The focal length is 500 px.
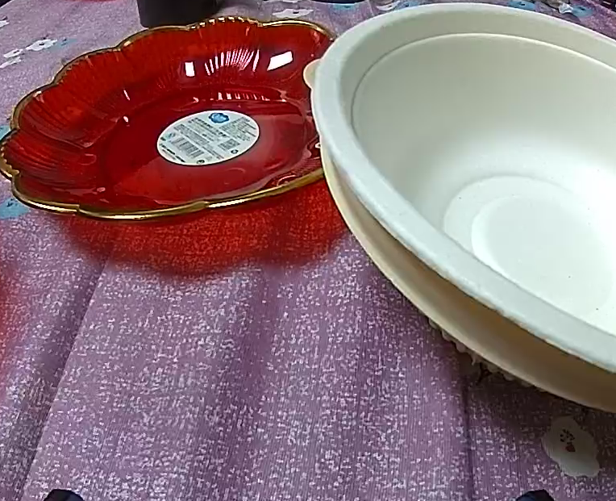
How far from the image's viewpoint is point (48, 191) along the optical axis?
0.15 meters

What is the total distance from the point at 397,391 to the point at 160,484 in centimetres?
6.4

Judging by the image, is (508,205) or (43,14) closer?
(508,205)

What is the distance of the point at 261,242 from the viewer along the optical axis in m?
0.16

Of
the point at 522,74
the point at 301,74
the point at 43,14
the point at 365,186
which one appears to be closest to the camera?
the point at 365,186

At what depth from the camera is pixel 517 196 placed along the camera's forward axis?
0.512 ft

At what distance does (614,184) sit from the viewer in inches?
5.97

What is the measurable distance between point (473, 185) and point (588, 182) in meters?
0.04

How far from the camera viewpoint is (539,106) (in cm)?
16.1

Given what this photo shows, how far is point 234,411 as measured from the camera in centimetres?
11.8

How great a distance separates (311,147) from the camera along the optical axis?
194 millimetres

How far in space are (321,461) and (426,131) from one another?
0.343 feet

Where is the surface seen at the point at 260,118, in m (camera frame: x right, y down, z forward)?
(-0.021, -0.058, 0.213)

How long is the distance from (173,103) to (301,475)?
182mm

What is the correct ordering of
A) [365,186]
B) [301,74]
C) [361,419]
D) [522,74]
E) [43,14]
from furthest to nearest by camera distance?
1. [43,14]
2. [301,74]
3. [522,74]
4. [361,419]
5. [365,186]

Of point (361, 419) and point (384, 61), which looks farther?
point (384, 61)

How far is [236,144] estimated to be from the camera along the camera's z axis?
0.20m

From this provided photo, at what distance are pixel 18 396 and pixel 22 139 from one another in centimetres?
10.8

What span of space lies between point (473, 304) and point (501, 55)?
0.396 ft

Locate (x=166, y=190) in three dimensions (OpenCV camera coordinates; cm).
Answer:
(-5.2, -2.3, 18.0)

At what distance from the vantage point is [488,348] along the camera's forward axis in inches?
3.24

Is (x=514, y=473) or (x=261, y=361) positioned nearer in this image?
(x=514, y=473)

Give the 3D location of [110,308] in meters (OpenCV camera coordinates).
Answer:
(-0.060, 0.016, 0.142)
